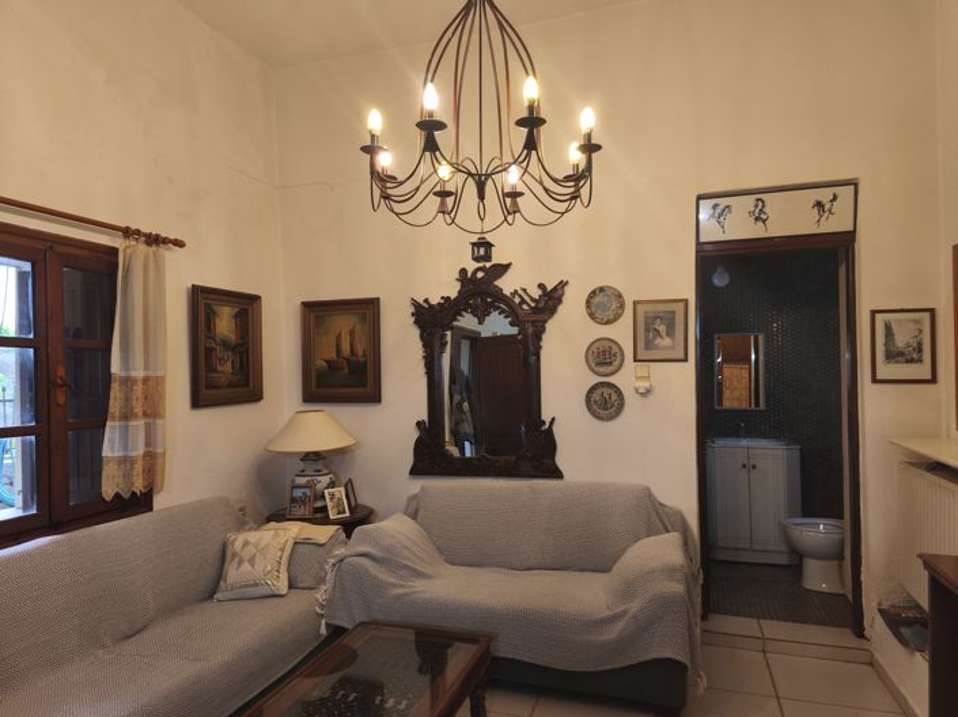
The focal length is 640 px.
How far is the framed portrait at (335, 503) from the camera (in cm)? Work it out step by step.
Edge pixels: (334, 487), (340, 519)
Actual span ≈ 17.9 cm
Span in pixels = √((340 - 334)² + (519 - 487)²) = 33 px
Distance = focal length × actual span / span in pixels = 640 × 17.9 / 33 = 347.2 cm
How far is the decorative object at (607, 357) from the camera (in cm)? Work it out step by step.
Edge pixels: (604, 337), (604, 377)
Actual span ≈ 22.4 cm
Span in pixels = 377 - 337 = 40 px
Distance = focal length × actual span / span in pixels = 640 × 22.4 / 40 = 358.4 cm
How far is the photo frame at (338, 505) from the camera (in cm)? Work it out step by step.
Edge pixels: (334, 487), (339, 519)
Actual span ≈ 17.9 cm
Span in pixels = √((339 - 334)² + (519 - 487)²) = 32 px
Distance = focal length × actual span / span in pixels = 640 × 17.9 / 32 = 358.0 cm
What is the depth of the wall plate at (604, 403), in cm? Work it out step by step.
Edge pixels: (604, 380), (604, 422)
Actual span ≈ 23.3 cm
Span in pixels = 422 - 380 = 42 px
Distance = focal length × actual span / span in pixels = 640 × 23.3 / 42 = 355.0 cm
